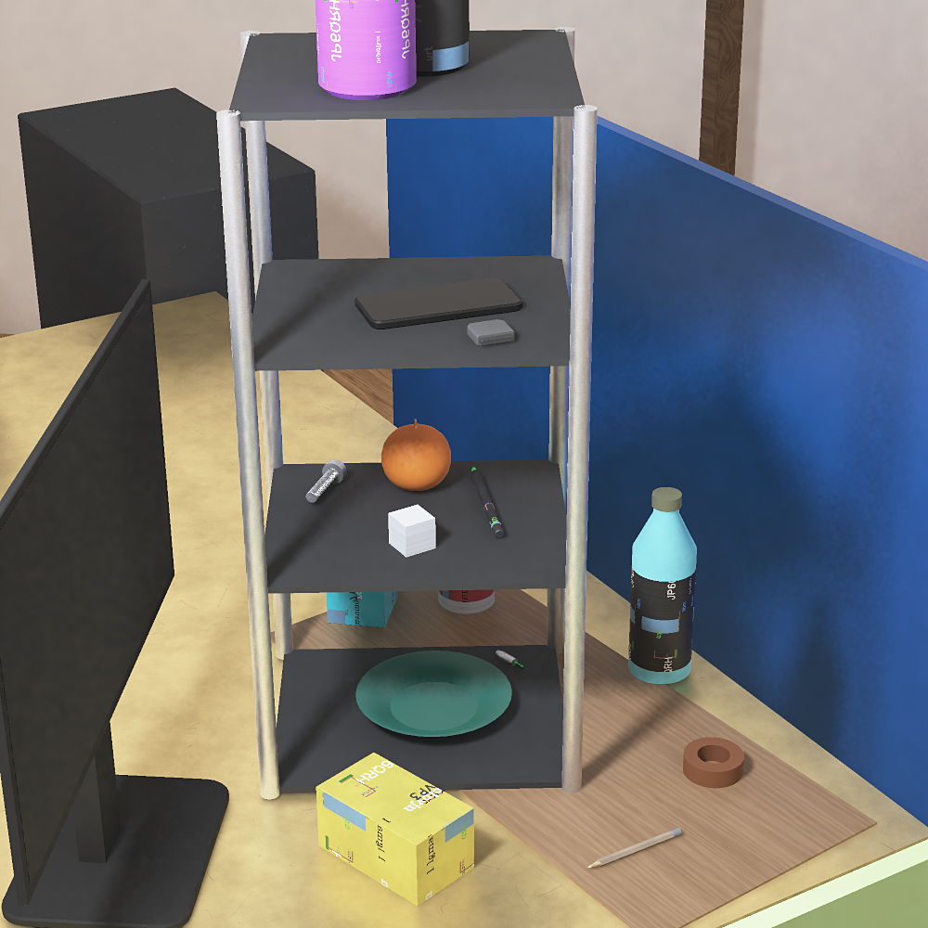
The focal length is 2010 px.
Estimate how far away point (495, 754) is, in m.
1.98
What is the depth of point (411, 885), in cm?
178.3
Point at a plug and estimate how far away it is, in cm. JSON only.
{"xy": [490, 332], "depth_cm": 176.5}
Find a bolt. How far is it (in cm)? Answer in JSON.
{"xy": [328, 478], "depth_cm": 199.1}
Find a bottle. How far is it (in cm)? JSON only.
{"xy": [663, 594], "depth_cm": 205.3}
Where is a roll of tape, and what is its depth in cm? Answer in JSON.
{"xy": [713, 771], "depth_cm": 193.1}
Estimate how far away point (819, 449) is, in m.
2.40
